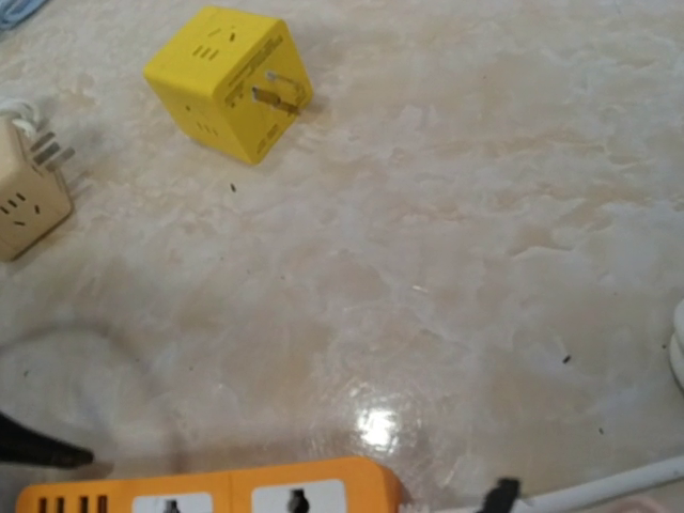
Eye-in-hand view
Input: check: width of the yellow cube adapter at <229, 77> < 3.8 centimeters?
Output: No
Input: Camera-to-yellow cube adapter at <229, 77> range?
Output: About 25.3 centimeters
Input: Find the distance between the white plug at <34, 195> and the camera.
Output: About 29.1 centimeters
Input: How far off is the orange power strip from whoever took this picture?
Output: About 17.6 centimeters
